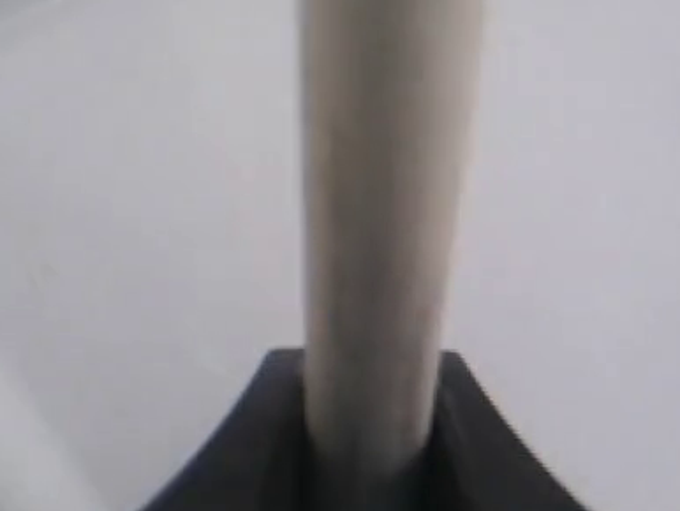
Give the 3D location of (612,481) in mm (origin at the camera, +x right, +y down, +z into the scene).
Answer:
(63, 52, 207)

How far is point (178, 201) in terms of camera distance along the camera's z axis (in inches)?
6.49

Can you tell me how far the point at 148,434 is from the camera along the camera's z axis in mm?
178

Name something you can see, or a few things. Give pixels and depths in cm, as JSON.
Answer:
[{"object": "tray", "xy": [34, 152], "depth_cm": 15.7}]

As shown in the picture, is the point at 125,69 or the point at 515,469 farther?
the point at 125,69

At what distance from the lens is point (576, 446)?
0.662ft

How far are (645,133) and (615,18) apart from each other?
0.03m

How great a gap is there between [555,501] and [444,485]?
0.01 meters

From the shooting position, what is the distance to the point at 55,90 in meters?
0.15

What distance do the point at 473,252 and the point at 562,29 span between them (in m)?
0.05

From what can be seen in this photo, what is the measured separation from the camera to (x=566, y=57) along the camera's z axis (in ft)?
0.57

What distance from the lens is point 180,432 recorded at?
0.590 feet

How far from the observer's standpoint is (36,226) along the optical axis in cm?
16.1

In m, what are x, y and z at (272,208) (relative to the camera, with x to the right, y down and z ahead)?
(-0.013, -0.009, 0.170)

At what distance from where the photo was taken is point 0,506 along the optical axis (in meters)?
0.17

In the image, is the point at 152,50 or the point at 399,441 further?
the point at 152,50

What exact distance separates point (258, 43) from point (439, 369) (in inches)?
3.13

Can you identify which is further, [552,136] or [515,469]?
[552,136]
